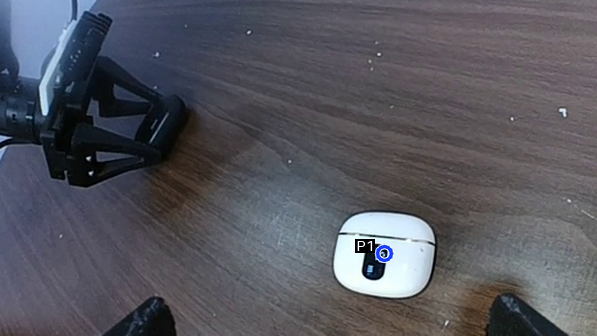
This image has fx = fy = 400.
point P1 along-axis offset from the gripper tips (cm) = 8
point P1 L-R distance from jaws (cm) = 3 to the right
